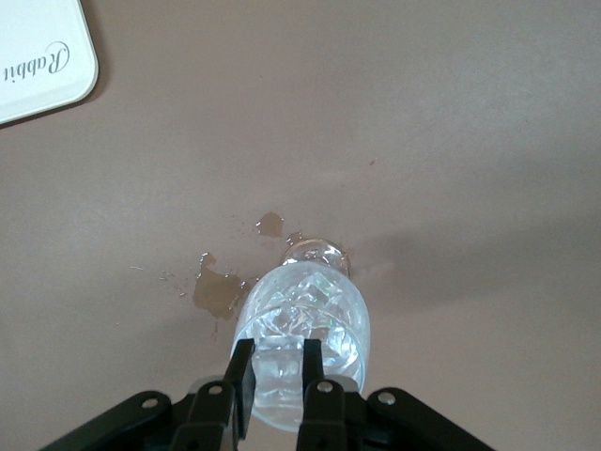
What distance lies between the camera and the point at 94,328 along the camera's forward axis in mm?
385

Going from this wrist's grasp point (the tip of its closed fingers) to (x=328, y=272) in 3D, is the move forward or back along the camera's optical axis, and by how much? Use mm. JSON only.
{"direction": "forward", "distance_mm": 25}

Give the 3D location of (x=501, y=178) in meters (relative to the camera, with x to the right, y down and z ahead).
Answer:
(0.186, -0.045, 0.337)

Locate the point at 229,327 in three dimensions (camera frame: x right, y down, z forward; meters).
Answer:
(-0.075, 0.103, 0.373)

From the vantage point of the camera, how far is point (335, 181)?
34.9 cm

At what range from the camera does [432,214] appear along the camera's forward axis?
0.34 metres

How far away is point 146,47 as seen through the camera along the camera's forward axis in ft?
1.14

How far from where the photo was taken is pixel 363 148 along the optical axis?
13.54 inches

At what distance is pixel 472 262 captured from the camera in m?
0.35

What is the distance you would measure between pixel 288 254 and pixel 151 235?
14.1 centimetres

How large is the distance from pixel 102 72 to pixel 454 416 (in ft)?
1.61

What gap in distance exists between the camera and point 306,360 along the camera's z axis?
138mm

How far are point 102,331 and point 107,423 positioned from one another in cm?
33.2

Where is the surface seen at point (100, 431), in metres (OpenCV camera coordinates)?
(-0.054, 0.055, 0.096)

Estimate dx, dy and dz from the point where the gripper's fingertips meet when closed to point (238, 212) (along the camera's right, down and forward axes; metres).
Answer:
(-0.052, -0.074, 0.196)

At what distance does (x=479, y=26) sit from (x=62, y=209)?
0.44 meters

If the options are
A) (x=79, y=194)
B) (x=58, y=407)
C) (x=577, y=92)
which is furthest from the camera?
(x=58, y=407)

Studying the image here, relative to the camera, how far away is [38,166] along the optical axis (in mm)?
371

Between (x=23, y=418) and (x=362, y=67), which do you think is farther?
(x=23, y=418)

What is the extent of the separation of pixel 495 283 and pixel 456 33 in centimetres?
23.5

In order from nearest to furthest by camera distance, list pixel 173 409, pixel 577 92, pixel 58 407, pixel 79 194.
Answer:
pixel 173 409
pixel 577 92
pixel 79 194
pixel 58 407

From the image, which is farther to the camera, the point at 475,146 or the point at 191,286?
the point at 191,286

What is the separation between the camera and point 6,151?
37.1 cm

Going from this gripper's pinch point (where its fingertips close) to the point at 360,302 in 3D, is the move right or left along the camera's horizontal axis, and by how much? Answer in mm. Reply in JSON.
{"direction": "right", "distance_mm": 40}

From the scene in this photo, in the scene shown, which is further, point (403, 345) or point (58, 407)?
point (58, 407)

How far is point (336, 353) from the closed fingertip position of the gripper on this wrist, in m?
0.03
